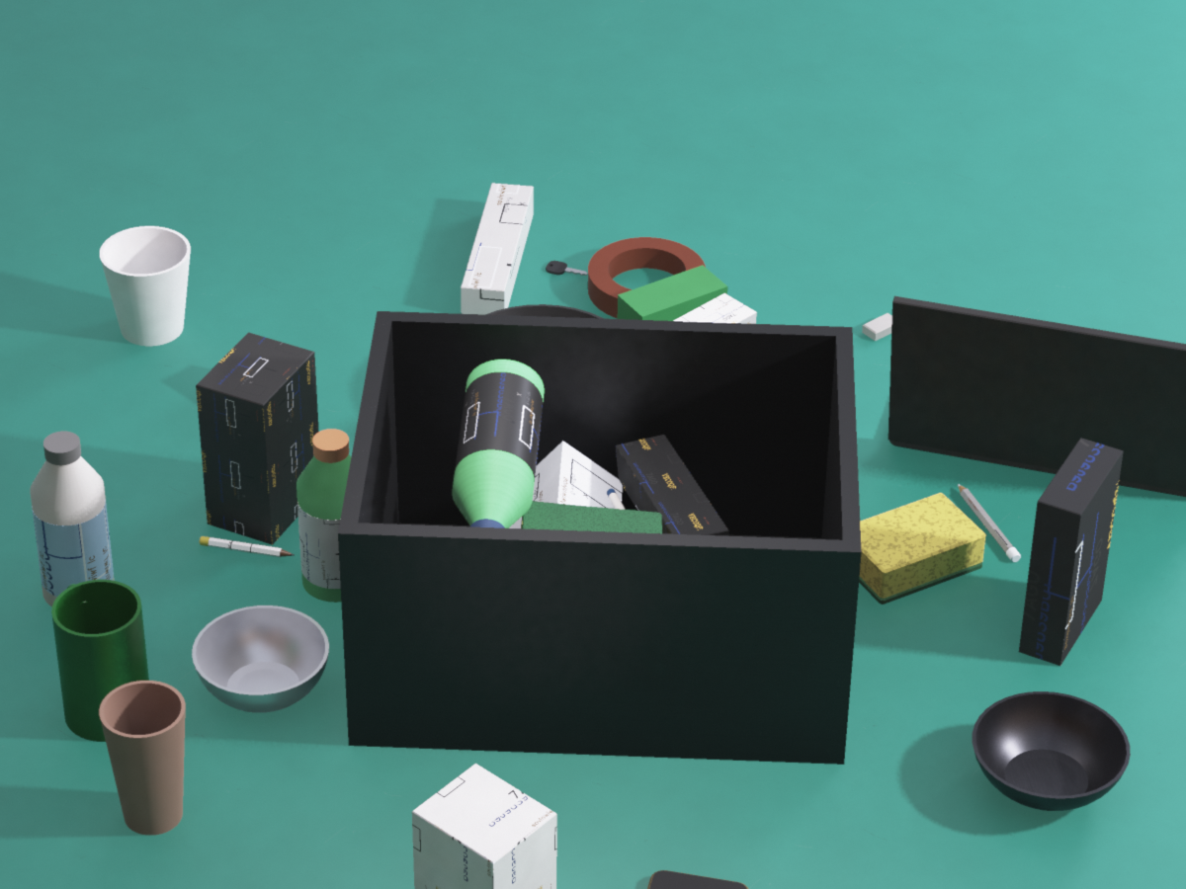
the bowl at pixel (1050, 750) span across (m): 0.12
the cup at pixel (146, 753) breadth (m): 0.06
camera-nearest of the mug at pixel (97, 648) and the block at pixel (878, 327): mug
the cup at pixel (146, 753) tip-to-tip length (m): 0.12
